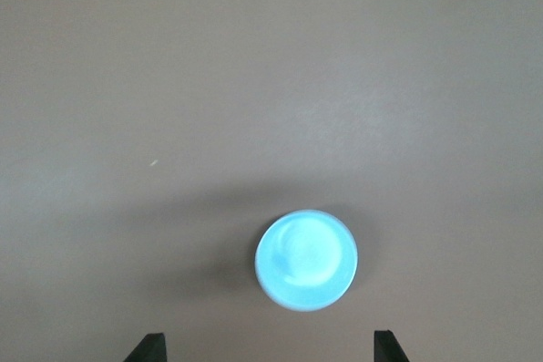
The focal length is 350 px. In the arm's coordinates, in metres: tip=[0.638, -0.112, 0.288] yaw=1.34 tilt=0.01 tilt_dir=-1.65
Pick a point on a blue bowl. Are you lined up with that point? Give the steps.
Blue bowl: pixel (306, 260)
Where the gripper would land: (286, 229)
Error right in the picture ≈ 0.025 m
Error up in the picture ≈ -0.042 m
Picture right, in the arm's axes = (cos(yaw), sin(yaw)) = (cos(1.34), sin(1.34)) = (0.229, 0.973)
Picture up, in the arm's axes = (-sin(yaw), cos(yaw)) = (-0.973, 0.229)
Move = error right × picture right + error up × picture up = 0.025 × (0.229, 0.973) + (-0.042) × (-0.973, 0.229) = (0.047, 0.015) m
Target = tip + move = (0.638, -0.112) + (0.047, 0.015) = (0.685, -0.097) m
Distance to move = √(0.047² + 0.015²) = 0.049 m
Lined up (within 0.02 m)? 0.049 ≥ 0.02, so no
